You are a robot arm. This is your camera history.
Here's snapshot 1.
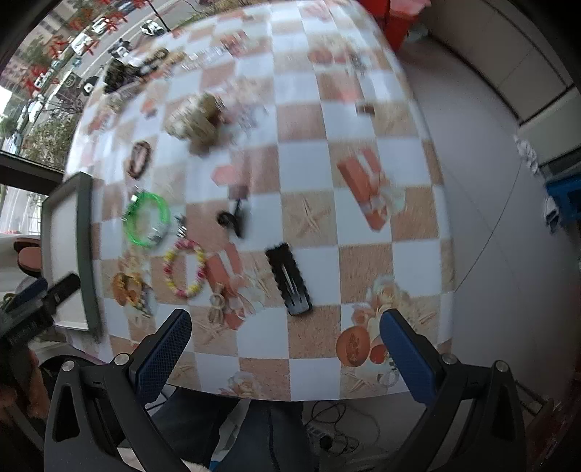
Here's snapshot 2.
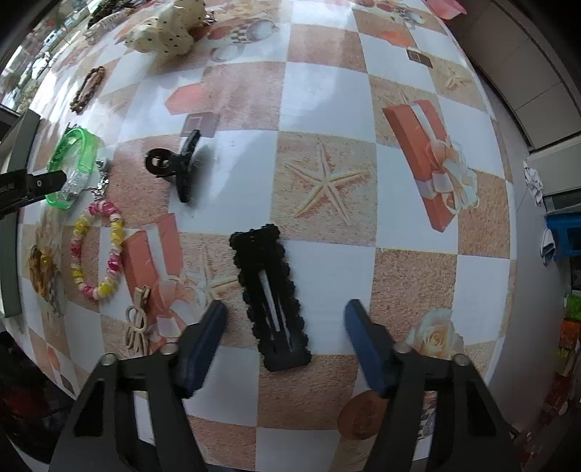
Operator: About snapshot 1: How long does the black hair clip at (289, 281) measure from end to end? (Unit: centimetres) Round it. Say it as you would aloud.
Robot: Eight centimetres.
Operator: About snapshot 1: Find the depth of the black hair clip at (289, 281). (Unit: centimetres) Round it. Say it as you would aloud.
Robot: Twenty-five centimetres.
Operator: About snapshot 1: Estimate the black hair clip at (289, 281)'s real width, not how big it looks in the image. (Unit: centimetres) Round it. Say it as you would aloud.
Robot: Three centimetres.
